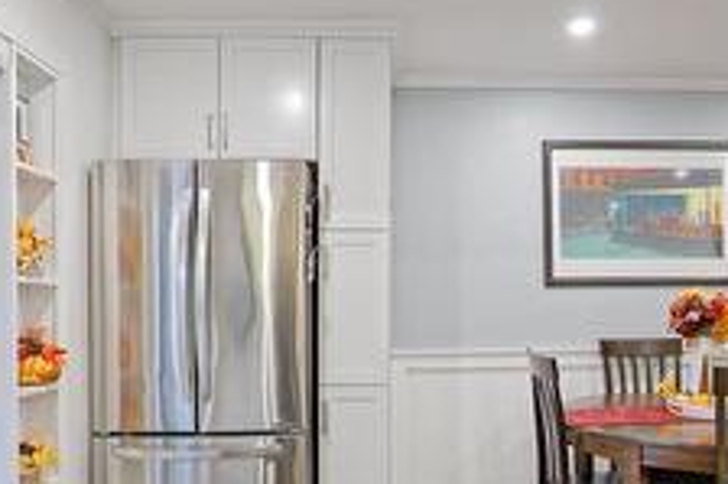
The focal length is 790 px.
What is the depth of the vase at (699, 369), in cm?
322.5
